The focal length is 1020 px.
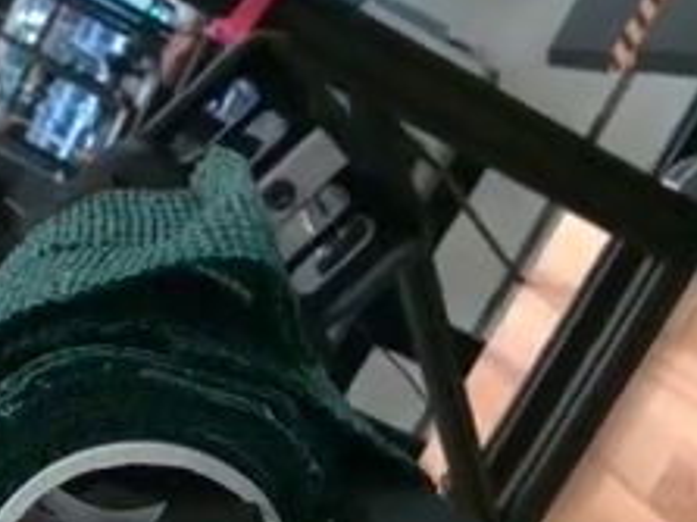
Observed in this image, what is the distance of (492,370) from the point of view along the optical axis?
814 millimetres

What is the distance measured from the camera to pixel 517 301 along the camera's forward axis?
831 millimetres

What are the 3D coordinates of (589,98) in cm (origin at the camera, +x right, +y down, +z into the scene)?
(64.0, -43.8, 289.6)

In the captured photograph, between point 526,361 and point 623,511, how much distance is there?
0.599ft

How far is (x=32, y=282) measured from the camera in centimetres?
10.6

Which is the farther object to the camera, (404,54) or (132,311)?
(404,54)

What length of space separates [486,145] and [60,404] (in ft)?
1.706

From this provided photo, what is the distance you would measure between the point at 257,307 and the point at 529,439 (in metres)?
0.610

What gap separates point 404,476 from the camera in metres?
0.094

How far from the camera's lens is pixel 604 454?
645 millimetres

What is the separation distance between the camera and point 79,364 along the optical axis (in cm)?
9.7

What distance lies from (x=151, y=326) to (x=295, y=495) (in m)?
0.023

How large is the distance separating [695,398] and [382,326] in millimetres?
466

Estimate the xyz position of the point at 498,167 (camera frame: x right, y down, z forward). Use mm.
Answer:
(84, -54, 609)

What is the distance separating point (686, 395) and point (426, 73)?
0.777 feet

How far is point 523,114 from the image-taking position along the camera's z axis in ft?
1.973

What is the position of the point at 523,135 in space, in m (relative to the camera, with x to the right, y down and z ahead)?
(0.097, -0.071, 0.603)

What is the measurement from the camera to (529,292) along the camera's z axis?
823 millimetres

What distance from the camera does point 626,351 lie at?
65.8 cm
